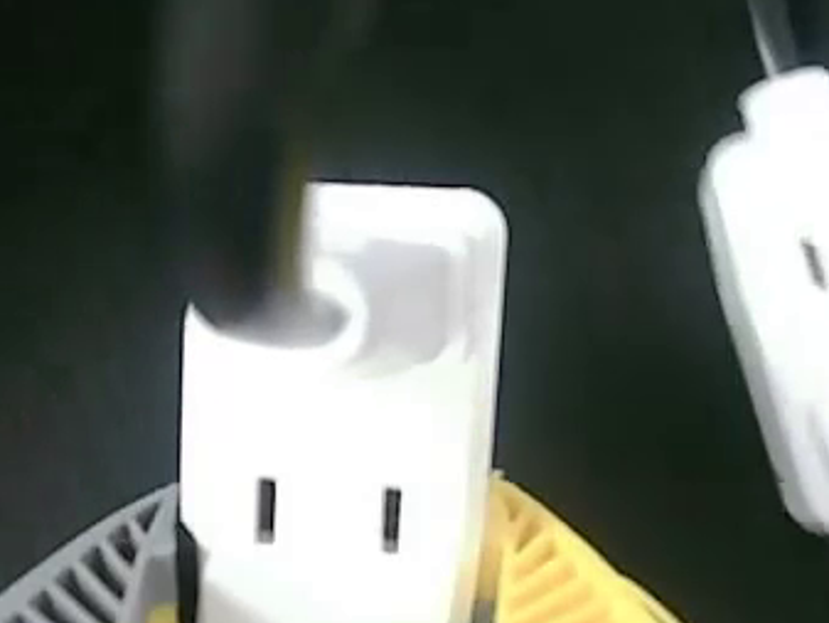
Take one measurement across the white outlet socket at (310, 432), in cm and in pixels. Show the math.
Physical span ~ 3.2 cm
Edge pixels: (181, 423), (493, 446)
Span in the image = sqrt((493 - 181)**2 + (446 - 423)**2) = 313 px
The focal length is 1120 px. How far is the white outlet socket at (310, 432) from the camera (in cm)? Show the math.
Depth = focal length * physical span / span in the image = 1120 * 3.2 / 313 = 11.5 cm
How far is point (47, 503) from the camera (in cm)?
17.2
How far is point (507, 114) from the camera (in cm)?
16.0
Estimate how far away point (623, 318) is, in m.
0.15
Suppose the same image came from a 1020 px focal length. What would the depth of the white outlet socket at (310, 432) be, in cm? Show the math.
Depth = focal length * physical span / span in the image = 1020 * 3.2 / 313 = 10.4 cm
